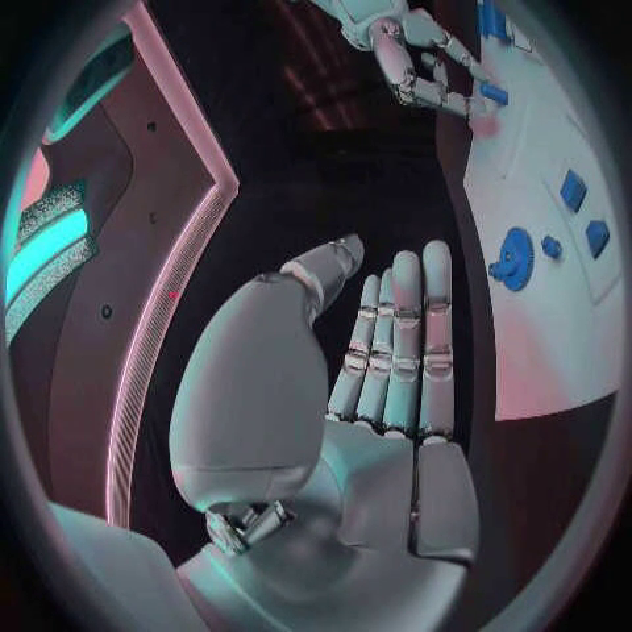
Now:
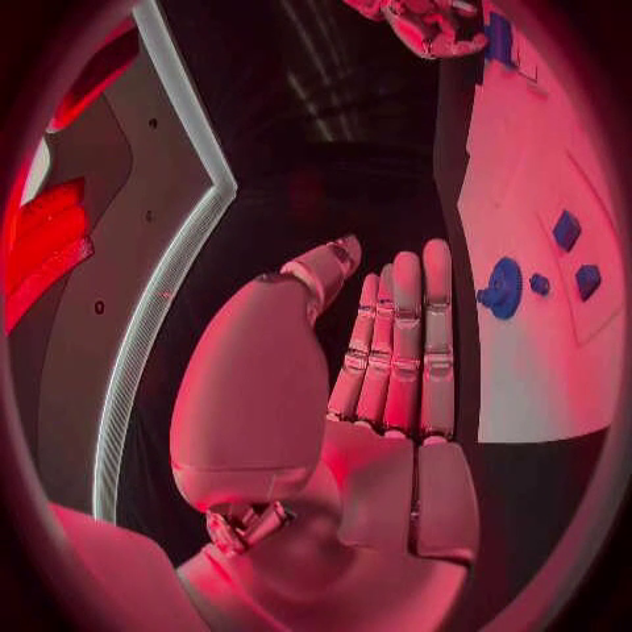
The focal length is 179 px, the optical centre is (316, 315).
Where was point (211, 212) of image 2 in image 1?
[214, 210]
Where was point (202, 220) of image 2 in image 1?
[205, 219]
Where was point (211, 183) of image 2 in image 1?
[213, 182]
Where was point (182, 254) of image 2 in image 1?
[186, 254]
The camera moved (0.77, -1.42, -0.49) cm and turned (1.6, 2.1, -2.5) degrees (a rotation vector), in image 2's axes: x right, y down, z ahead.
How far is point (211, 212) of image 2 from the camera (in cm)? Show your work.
In image 1: (214, 210)
Lens distortion: too large to triangulate
Depth ≈ 137.9 cm
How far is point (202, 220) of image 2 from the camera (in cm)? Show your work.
In image 1: (205, 219)
Lens distortion: too large to triangulate
Depth ≈ 131.5 cm
